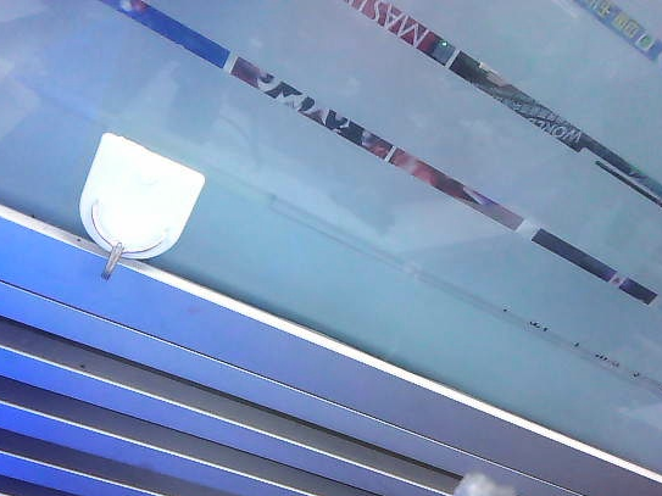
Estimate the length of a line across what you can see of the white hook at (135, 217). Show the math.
Physical size: about 5.8 cm
Edge pixels: (82, 193), (180, 237)
Size in pixels = sqrt((180 - 82)^2 + (237 - 193)^2) = 107 px
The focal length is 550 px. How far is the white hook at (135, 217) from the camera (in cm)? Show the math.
Depth = focal length * physical size / size in pixels = 550 * 5.8 / 107 = 29.8 cm
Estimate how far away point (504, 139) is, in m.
0.329
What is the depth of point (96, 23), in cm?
28.0
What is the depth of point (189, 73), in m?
0.294
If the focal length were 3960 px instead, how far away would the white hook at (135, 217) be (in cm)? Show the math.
Depth = focal length * physical size / size in pixels = 3960 * 5.8 / 107 = 214.7 cm
